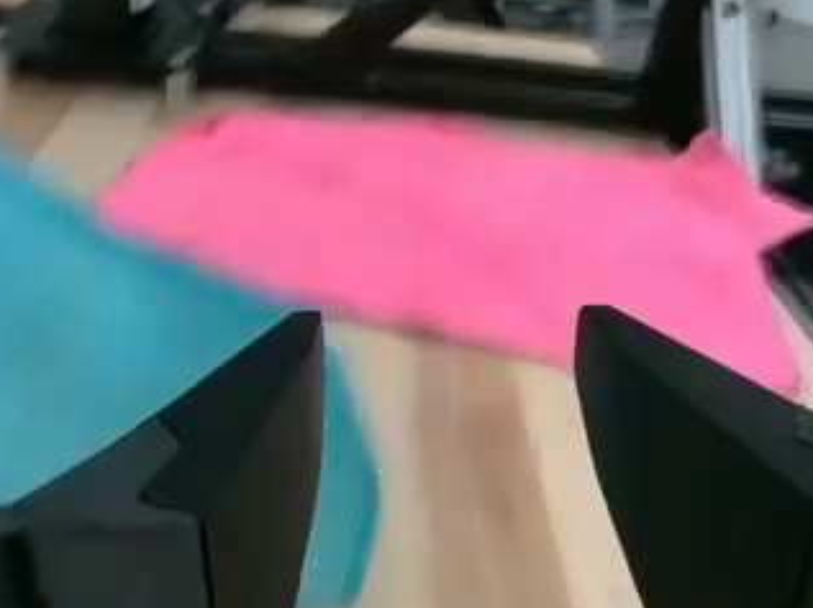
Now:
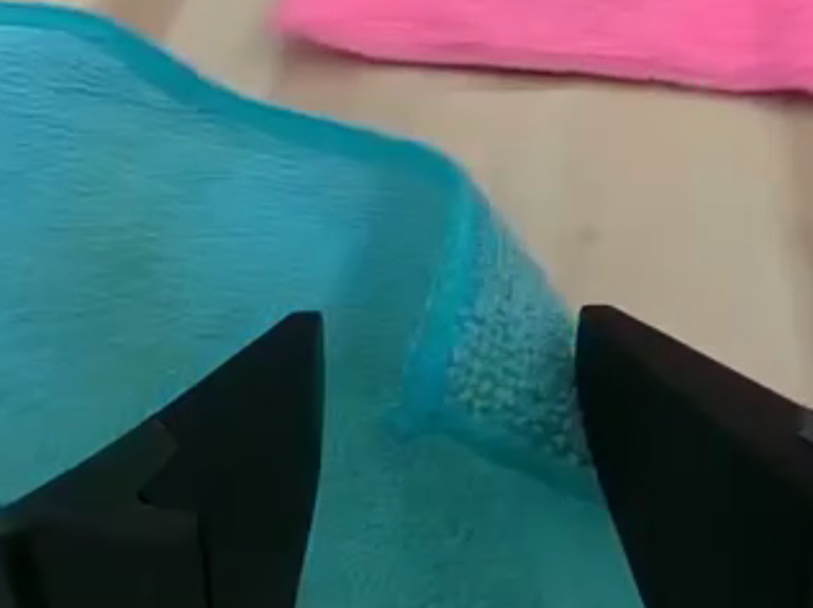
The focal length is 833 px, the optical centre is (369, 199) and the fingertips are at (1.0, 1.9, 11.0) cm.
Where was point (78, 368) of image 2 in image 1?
[8, 415]
